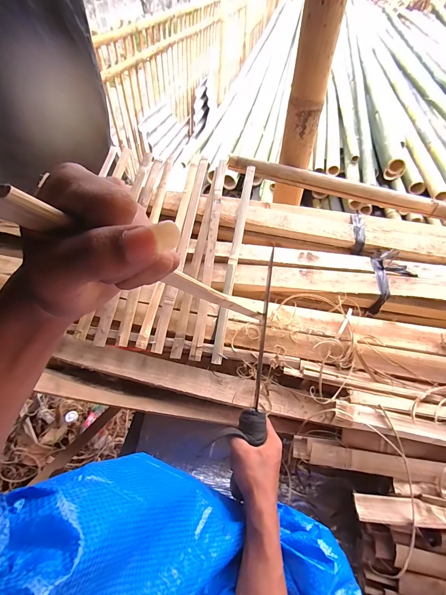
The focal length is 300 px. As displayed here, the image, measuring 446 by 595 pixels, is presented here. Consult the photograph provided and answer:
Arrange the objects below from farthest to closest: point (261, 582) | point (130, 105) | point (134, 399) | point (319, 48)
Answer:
point (130, 105) > point (319, 48) > point (134, 399) > point (261, 582)

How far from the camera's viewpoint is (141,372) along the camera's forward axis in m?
0.559

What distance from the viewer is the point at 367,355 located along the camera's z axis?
523 mm

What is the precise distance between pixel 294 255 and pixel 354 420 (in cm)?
33.9

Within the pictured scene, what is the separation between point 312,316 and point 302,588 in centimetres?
38.8

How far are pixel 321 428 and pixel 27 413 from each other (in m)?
1.021

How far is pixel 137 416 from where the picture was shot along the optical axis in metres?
0.622

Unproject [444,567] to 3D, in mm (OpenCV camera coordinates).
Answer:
(313, 381, 419)

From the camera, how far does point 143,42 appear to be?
1458 mm

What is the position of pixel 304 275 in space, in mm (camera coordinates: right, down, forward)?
(171, -47, 620)

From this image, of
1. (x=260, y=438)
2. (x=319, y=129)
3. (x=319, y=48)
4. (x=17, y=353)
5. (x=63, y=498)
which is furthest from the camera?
(x=319, y=129)

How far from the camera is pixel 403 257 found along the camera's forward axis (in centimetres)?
64.8

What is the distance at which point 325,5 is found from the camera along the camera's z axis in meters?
0.562

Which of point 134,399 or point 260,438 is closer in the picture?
point 260,438

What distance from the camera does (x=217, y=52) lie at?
2255mm

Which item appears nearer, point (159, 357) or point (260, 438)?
point (260, 438)

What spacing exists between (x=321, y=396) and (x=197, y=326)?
0.821 feet

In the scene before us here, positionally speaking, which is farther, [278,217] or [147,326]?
[278,217]

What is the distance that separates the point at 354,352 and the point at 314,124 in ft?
1.798

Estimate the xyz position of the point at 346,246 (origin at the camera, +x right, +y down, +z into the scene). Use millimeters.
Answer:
(276, -113, 661)

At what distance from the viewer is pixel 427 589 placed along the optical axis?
16.28 inches

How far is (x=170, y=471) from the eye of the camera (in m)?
0.351

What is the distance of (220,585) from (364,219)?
70.0cm
